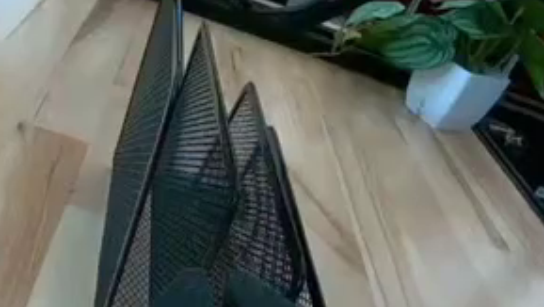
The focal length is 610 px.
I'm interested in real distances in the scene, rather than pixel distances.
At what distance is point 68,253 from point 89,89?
0.171 m

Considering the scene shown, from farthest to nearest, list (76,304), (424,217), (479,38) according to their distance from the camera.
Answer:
(479,38) → (424,217) → (76,304)

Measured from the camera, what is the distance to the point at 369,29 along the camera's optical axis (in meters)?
0.751

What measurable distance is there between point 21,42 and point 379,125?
1.223 feet

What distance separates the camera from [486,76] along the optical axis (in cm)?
70.3

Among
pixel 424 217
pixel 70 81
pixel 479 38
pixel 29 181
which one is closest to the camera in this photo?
pixel 29 181

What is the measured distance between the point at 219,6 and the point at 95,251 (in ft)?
1.655

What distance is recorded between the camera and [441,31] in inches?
27.55

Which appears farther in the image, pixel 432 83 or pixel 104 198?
pixel 432 83

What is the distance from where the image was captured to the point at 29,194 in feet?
0.977

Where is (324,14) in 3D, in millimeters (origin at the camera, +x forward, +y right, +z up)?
(767, 59, 166)

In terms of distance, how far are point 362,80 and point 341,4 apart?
92 mm

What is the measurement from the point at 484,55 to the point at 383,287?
39.0cm

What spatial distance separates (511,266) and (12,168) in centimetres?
38.4

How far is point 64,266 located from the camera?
0.878 ft

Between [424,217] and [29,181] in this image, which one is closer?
[29,181]

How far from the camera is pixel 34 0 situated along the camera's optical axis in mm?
523

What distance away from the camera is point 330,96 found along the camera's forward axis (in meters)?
0.676

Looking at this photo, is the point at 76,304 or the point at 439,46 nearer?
the point at 76,304

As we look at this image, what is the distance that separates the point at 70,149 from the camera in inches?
13.56

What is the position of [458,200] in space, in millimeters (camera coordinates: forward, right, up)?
(575, 160, -43)

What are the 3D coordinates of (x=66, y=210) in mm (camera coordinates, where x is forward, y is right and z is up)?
(301, -106, -29)

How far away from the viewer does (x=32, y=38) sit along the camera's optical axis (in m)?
0.450
